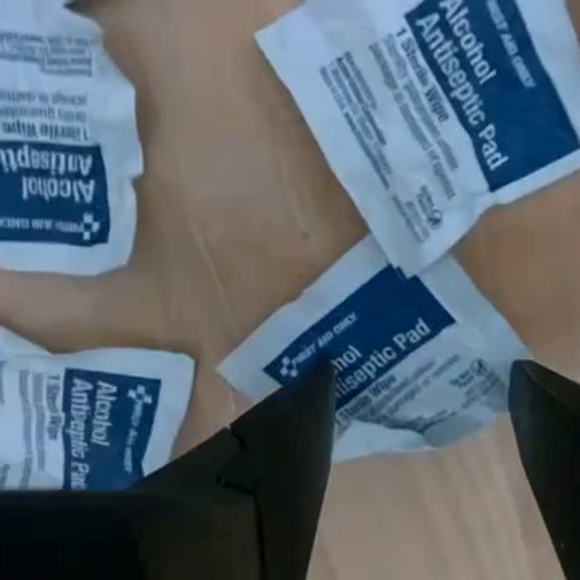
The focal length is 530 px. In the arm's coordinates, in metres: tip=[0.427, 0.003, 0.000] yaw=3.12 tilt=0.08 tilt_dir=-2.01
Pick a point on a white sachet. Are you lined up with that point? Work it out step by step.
White sachet: pixel (419, 345)
Where the gripper would land: (418, 379)
Gap right in the image ≈ 0.000 m
Gap up in the image ≈ 0.008 m
Image right, in the arm's axes = (cos(yaw), sin(yaw)) = (cos(3.12), sin(3.12)) = (-1.000, 0.022)
Image up, in the arm's axes = (-sin(yaw), cos(yaw)) = (-0.022, -1.000)
Move = gap right × image right + gap up × image up = 0.000 × (-1.000, 0.022) + 0.008 × (-0.022, -1.000) = (0.000, -0.008) m
Target = tip + move = (0.427, 0.003) + (0.000, -0.008) = (0.427, -0.005) m
Distance to move = √(0.000² + (-0.008)²) = 0.008 m
Lined up (within 0.02 m)? 0.008 < 0.02, so yes
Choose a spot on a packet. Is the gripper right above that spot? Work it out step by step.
Packet: pixel (50, 421)
Where the gripper would land: (418, 379)
Gap right in the image ≈ -0.077 m
Gap up in the image ≈ -0.009 m
Image right, in the arm's axes = (cos(yaw), sin(yaw)) = (cos(3.12), sin(3.12)) = (-1.000, 0.022)
Image up, in the arm's axes = (-sin(yaw), cos(yaw)) = (-0.022, -1.000)
Move = gap right × image right + gap up × image up = -0.077 × (-1.000, 0.022) + (-0.009) × (-0.022, -1.000) = (0.077, 0.007) m
Target = tip + move = (0.427, 0.003) + (0.077, 0.007) = (0.504, 0.010) m
Distance to move = √(0.077² + 0.007²) = 0.077 m
Lined up (within 0.02 m)? 0.077 ≥ 0.02, so no
